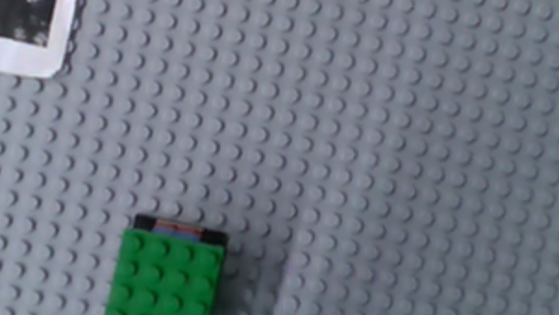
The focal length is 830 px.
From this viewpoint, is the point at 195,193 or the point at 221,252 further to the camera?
the point at 195,193

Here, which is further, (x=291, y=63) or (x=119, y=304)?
(x=291, y=63)

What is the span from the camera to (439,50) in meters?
0.29

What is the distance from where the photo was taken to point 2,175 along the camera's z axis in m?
0.29

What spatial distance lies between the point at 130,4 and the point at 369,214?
11.1cm

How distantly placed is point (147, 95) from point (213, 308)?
7.8 cm

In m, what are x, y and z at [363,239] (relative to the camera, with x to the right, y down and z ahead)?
(0.029, 0.029, 0.295)

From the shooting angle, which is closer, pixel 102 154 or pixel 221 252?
pixel 221 252

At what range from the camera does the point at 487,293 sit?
0.980 feet

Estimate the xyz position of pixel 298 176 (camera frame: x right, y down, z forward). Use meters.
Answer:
(0.007, 0.007, 0.293)

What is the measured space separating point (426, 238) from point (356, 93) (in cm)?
5.6

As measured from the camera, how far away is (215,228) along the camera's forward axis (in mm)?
293

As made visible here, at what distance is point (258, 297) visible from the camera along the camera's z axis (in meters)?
0.29

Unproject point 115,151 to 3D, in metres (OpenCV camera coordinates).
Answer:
(-0.057, -0.002, 0.288)

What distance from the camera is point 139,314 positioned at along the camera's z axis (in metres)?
0.27

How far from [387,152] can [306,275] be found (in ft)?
0.17

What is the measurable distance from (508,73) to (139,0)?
13.0 centimetres

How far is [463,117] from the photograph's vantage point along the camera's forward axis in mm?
293

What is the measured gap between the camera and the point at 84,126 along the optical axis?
0.29 m

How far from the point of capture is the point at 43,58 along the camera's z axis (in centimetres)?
28.4

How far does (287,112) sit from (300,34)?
0.03m
